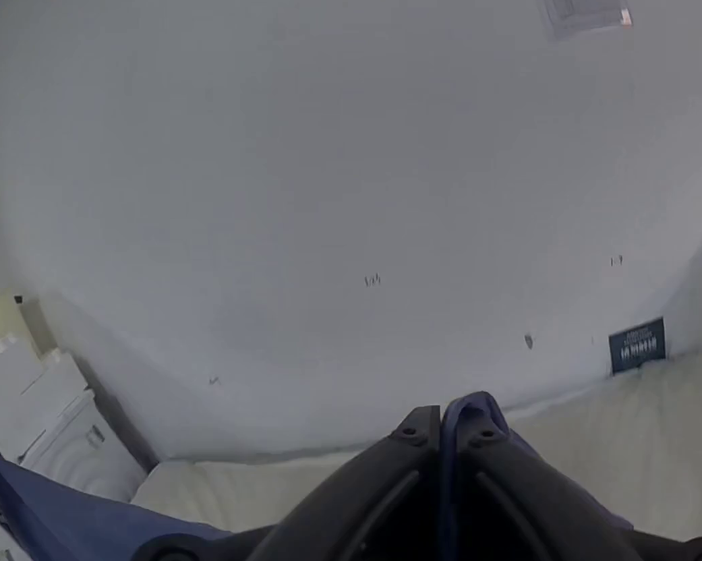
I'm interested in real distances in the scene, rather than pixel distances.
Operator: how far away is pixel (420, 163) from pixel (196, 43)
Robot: 0.680 metres
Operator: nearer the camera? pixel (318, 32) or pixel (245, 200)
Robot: pixel (318, 32)
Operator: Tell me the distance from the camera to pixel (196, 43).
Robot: 0.845 metres
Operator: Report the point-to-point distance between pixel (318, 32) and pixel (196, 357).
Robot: 1.007 metres
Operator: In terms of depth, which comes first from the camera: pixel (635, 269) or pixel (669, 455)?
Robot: pixel (669, 455)
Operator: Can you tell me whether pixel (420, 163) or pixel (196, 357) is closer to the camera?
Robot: pixel (420, 163)
